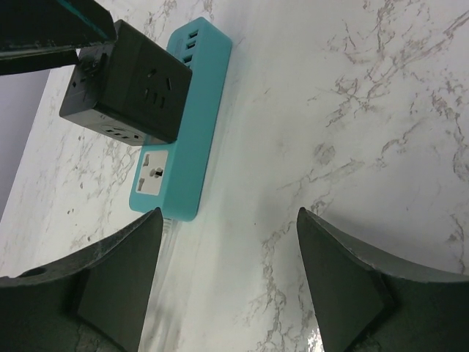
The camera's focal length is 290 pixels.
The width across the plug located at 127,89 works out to 3 in.
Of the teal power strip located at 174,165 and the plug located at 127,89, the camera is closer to the plug.
